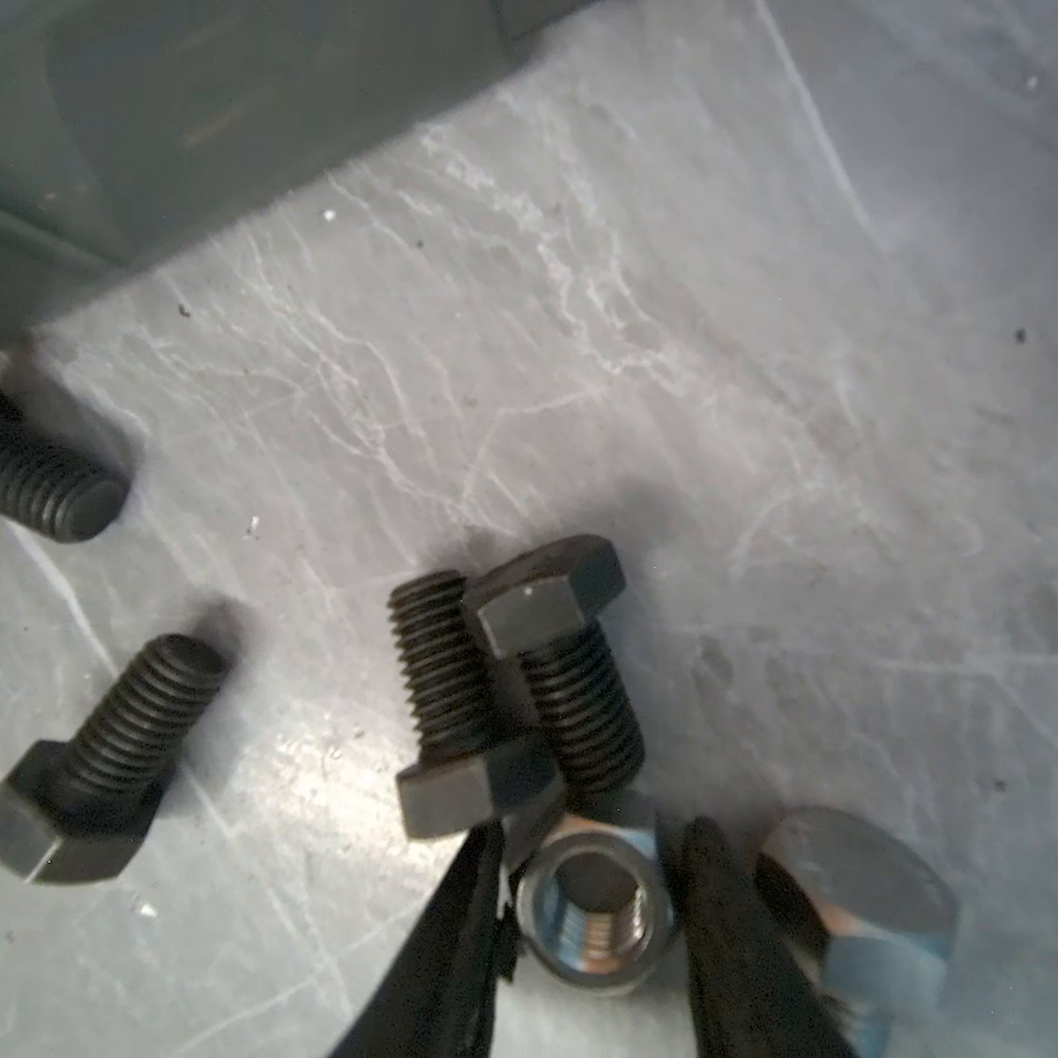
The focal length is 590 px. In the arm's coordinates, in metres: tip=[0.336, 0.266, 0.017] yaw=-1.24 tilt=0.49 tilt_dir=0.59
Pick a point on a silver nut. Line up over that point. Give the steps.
Silver nut: at (594, 920)
Where the gripper would land: (585, 851)
Offset right in the image ≈ 0.002 m
Offset up in the image ≈ -0.008 m
Image right, in the arm's axes = (cos(yaw), sin(yaw)) = (cos(-1.24), sin(-1.24)) = (0.325, -0.946)
Image up, in the arm's axes = (-sin(yaw), cos(yaw)) = (0.946, 0.325)
Move = offset right × image right + offset up × image up = 0.002 × (0.325, -0.946) + (-0.008) × (0.946, 0.325) = (-0.007, -0.004) m
Target = tip + move = (0.336, 0.266) + (-0.007, -0.004) = (0.329, 0.262) m
Distance to move = √((-0.007)² + (-0.004)²) = 0.008 m
Lined up to begin with (within 0.02 m)? 0.008 < 0.02, so yes
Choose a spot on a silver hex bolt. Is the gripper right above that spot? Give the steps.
Silver hex bolt: at (865, 917)
Where the gripper would land: (585, 851)
Offset right in the image ≈ 0.037 m
Offset up in the image ≈ 0.003 m
Image right, in the arm's axes = (cos(yaw), sin(yaw)) = (cos(-1.24), sin(-1.24)) = (0.325, -0.946)
Image up, in the arm's axes = (-sin(yaw), cos(yaw)) = (0.946, 0.325)
Move = offset right × image right + offset up × image up = 0.037 × (0.325, -0.946) + 0.003 × (0.946, 0.325) = (0.015, -0.034) m
Target = tip + move = (0.336, 0.266) + (0.015, -0.034) = (0.351, 0.232) m
Distance to move = √(0.015² + (-0.034)²) = 0.037 m
Lined up (within 0.02 m)? 0.037 ≥ 0.02, so no
